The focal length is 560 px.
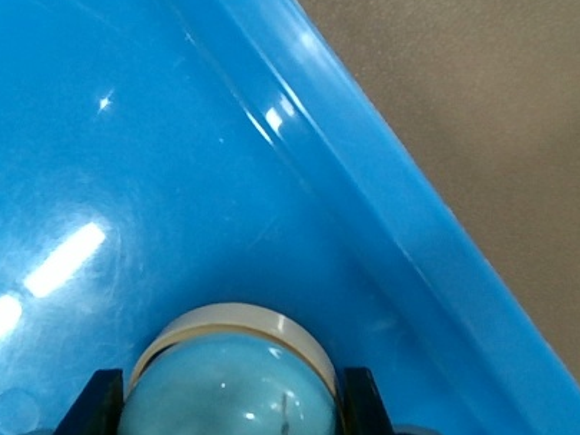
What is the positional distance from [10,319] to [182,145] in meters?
0.08

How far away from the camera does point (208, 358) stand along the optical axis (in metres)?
0.14

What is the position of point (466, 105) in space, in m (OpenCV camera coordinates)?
(0.049, -0.032, 0.156)

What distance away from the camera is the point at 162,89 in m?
0.16

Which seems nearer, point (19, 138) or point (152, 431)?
point (152, 431)

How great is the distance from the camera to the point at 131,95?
157 mm

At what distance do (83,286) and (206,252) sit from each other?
0.129 feet

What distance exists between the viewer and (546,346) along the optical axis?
132 mm

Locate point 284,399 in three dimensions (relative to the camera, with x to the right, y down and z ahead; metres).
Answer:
(-0.002, 0.044, 0.135)

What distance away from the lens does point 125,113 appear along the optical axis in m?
0.16

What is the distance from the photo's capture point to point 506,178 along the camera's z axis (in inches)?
6.23

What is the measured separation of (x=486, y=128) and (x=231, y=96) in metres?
0.07

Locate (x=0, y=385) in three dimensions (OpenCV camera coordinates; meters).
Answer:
(-0.090, 0.052, 0.170)

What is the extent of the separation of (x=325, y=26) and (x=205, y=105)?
41 millimetres

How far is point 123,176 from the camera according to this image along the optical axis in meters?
0.16

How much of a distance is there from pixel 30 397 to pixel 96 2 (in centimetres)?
12.1

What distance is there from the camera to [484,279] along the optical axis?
130mm

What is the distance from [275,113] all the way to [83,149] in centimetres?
5.9

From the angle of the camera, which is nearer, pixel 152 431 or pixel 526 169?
pixel 152 431

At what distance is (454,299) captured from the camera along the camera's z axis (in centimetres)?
13.1
